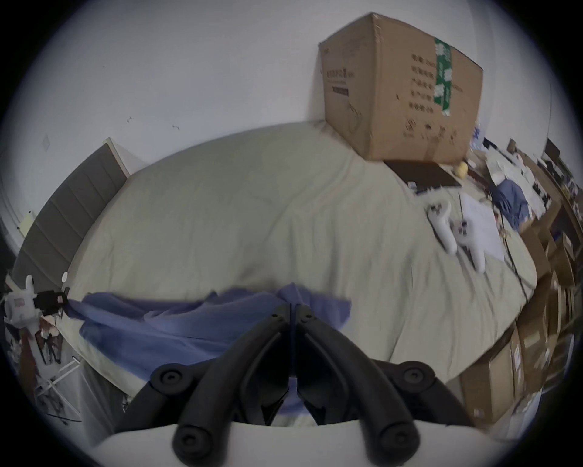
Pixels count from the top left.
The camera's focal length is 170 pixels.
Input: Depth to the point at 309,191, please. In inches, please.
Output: 16 in.
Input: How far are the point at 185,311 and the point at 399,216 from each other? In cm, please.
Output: 46 cm.
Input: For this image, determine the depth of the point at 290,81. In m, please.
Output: 0.71 m.
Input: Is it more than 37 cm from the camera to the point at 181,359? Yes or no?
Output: No.
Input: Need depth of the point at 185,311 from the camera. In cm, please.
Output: 24 cm.
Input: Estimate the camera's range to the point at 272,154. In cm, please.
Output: 59 cm.
